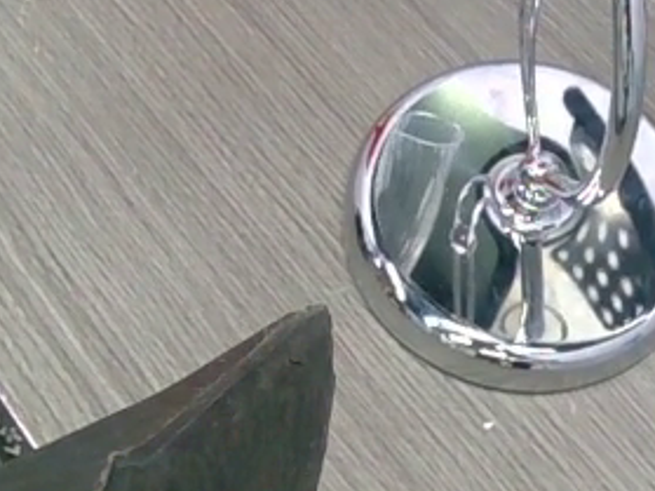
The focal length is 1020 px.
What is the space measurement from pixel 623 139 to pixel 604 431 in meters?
0.13

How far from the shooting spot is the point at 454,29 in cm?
46.6

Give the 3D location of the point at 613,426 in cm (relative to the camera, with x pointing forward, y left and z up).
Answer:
(37.5, -10.9, -6.9)

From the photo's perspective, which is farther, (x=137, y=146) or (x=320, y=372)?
(x=137, y=146)

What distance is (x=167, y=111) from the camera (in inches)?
17.44

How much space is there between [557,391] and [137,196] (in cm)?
18.1

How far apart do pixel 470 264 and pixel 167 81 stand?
0.15 meters

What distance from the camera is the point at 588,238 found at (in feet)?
1.29

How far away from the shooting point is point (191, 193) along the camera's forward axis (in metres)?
0.42

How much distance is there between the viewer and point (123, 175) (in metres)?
0.43

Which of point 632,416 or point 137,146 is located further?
point 137,146

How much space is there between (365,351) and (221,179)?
0.09 m

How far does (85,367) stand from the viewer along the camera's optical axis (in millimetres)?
390

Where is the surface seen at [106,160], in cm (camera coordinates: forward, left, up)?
(43.1, 8.4, 3.4)

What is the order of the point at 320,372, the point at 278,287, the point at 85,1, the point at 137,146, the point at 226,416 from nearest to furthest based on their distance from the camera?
the point at 226,416
the point at 320,372
the point at 278,287
the point at 137,146
the point at 85,1

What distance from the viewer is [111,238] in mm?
415

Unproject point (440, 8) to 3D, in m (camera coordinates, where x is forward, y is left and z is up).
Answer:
(0.472, -0.053, 0.111)

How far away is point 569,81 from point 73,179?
0.20m

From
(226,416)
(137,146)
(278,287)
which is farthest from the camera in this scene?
(137,146)

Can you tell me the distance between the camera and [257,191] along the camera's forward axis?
1.394ft

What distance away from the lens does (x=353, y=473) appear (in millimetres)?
370

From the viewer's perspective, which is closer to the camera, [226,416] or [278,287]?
[226,416]

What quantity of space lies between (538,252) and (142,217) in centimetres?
15.4
